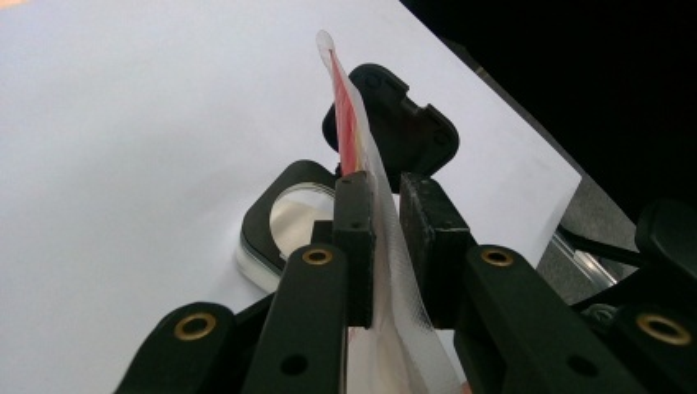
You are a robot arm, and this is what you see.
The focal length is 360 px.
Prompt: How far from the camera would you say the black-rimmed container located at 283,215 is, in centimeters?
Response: 22.9 centimeters

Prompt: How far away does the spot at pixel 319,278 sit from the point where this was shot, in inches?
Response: 2.7 inches

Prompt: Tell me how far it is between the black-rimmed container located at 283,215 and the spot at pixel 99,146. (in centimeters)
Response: 16.6 centimeters

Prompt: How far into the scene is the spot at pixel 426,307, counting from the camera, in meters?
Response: 0.085 meters

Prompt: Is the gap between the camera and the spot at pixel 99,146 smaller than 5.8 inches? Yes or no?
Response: no

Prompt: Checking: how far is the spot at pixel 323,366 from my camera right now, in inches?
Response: 2.0 inches

